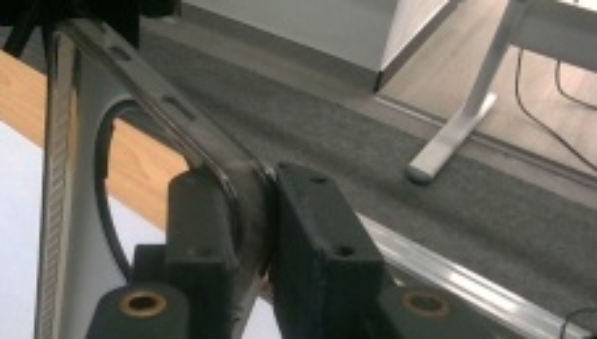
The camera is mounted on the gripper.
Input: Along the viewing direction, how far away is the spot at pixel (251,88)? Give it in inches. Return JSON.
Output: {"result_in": 70.5}
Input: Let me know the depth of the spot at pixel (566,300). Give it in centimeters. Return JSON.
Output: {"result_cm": 136.7}
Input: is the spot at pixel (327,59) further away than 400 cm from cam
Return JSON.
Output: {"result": false}
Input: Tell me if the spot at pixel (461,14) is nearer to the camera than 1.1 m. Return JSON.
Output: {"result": false}
